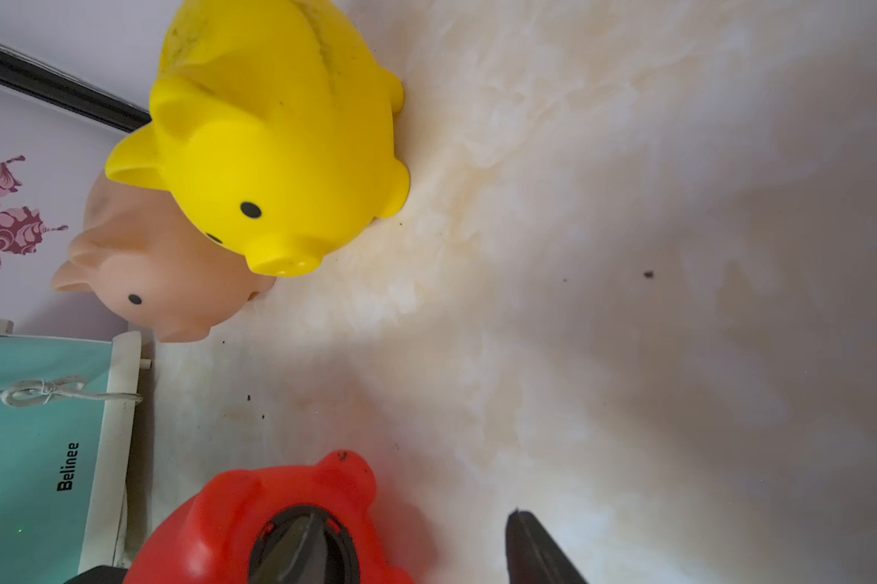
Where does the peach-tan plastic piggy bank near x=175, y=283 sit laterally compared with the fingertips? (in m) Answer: It comes to 0.143 metres left.
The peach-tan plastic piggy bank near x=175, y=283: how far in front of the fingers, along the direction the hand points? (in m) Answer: 0.145 metres.
